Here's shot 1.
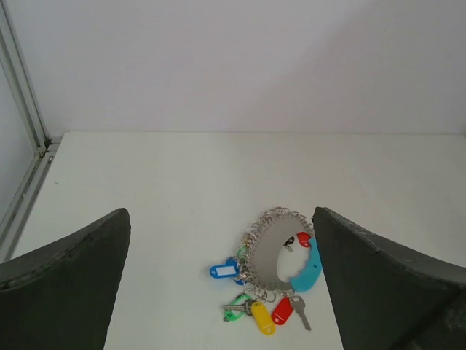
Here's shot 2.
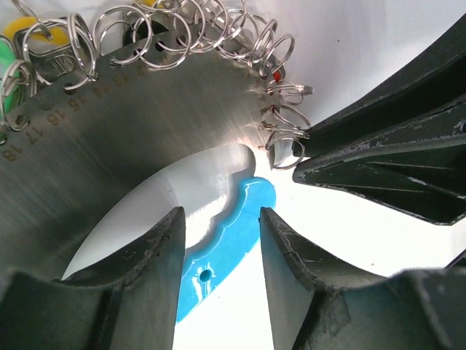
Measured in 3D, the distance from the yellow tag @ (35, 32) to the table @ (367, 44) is 0.185 meters.
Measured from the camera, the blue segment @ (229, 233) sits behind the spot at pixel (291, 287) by 0.089 meters.
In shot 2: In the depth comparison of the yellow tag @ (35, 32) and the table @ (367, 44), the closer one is the yellow tag.
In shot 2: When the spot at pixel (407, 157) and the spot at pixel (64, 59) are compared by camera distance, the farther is the spot at pixel (407, 157).
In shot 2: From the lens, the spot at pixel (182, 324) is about 0.165 meters away.
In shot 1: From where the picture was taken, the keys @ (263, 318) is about 0.444 meters away.
